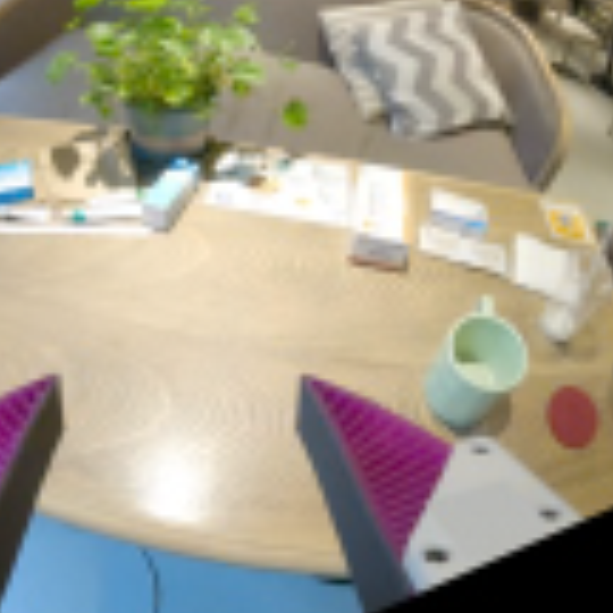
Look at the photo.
(1) What is the depth value of the potted green plant located at (161,65)? A rough figure will do.
Solution: Around 0.59 m
(2) What depth would a depth sensor at the camera report for pixel (371,156)? A rough figure will do.
Solution: Around 1.25 m
(3) How much is the distance from the round light wooden table located at (144,332) to the blue chair seat located at (144,587)? A rough figure will do.
Solution: Around 0.75 m
(4) Can you tell me whether the patterned cushion located at (422,70) or pixel (473,490) is closer to the camera?
Solution: Pixel (473,490)
